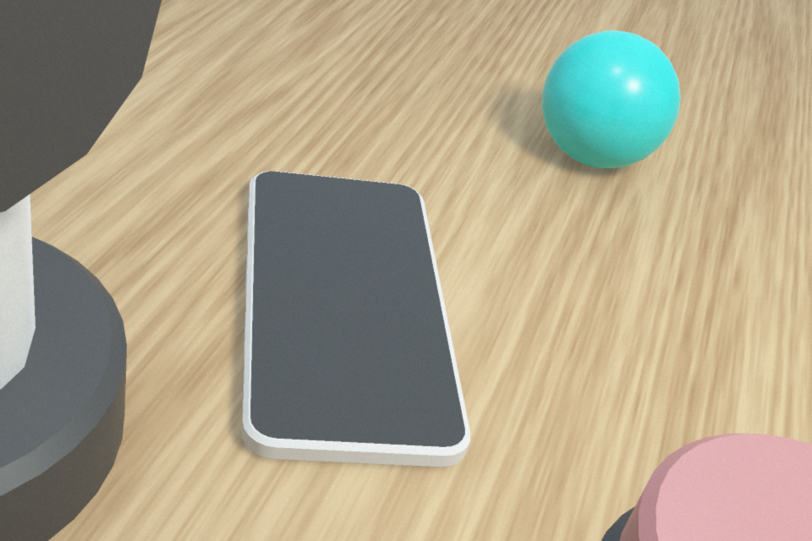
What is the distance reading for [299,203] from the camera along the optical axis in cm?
38.5

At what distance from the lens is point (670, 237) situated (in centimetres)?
43.1

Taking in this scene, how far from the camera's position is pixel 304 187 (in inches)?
15.52

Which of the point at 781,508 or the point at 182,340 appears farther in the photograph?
the point at 182,340

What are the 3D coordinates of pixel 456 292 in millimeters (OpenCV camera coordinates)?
(18, 8, 374)

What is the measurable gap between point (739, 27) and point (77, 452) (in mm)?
524

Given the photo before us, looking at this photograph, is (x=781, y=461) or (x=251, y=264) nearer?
(x=781, y=461)

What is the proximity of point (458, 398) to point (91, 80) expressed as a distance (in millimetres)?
163

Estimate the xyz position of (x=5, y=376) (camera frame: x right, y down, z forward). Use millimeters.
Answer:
(-99, 26, 252)

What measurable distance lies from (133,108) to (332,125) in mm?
85

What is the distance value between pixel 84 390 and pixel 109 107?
3.34 inches

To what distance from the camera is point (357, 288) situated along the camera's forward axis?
352 mm

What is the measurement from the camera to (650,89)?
16.79 inches

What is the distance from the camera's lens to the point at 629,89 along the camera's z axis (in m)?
0.424

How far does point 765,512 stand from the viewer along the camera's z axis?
15.7 centimetres

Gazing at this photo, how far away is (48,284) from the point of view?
0.935 ft

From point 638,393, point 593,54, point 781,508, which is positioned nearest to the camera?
point 781,508
